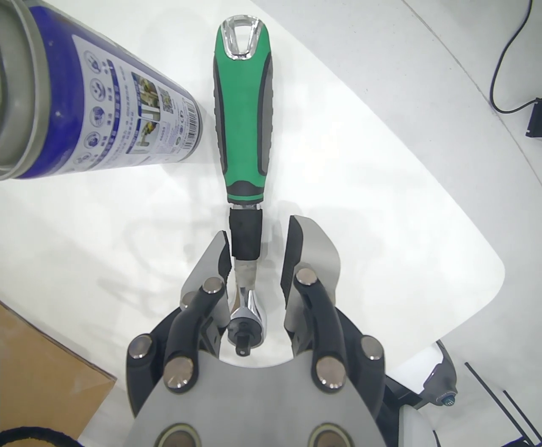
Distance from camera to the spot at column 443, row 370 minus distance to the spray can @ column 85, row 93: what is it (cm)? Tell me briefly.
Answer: 53.1 cm more distance.
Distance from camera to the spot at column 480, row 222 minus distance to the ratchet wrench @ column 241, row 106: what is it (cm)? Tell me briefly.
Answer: 63.5 cm more distance.
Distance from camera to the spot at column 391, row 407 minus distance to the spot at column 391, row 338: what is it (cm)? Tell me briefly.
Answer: 39.2 cm more distance.
